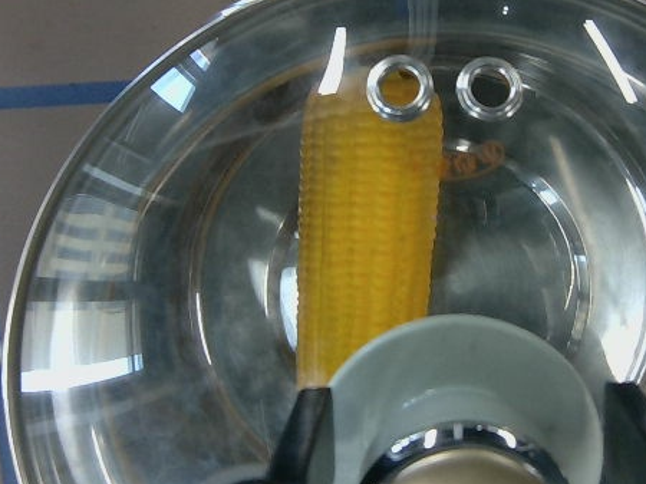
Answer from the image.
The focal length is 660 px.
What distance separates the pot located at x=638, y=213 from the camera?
Roughly 24.8 centimetres.

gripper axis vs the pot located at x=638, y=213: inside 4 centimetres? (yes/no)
no

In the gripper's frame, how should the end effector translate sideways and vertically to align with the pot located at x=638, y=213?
7.0 centimetres to the right / 3.4 centimetres up.

